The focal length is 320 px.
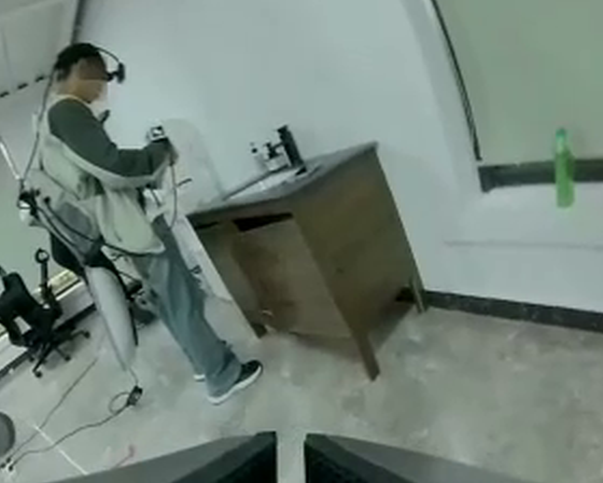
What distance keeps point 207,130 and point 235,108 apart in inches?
14.20

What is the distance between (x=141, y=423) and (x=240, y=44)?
191.2cm

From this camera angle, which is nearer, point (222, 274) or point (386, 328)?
point (386, 328)

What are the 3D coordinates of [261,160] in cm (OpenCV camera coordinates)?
(-20.4, -42.1, 167.5)

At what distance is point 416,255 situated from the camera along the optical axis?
135.2 cm

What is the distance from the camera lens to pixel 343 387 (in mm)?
1180

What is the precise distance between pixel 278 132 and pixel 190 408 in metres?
1.345

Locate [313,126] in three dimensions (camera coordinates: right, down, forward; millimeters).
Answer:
(52, -495, 1379)

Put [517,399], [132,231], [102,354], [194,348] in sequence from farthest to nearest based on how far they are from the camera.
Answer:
[102,354] → [194,348] → [132,231] → [517,399]

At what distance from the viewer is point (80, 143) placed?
0.956 m

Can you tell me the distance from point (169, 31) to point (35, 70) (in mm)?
2863

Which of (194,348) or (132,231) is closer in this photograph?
(132,231)

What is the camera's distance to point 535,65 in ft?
2.817

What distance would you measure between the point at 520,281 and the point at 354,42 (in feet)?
3.364

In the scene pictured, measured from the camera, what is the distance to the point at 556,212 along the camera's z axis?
0.910m

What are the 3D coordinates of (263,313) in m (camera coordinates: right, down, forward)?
(-0.180, 0.345, 1.525)

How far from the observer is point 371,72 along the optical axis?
1082 mm

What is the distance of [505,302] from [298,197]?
2.938ft

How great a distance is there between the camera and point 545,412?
75.1 cm

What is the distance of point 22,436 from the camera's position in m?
1.586

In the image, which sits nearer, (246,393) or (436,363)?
(436,363)

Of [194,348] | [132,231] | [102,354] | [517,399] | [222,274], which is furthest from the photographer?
[102,354]

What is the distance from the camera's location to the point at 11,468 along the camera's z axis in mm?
1282
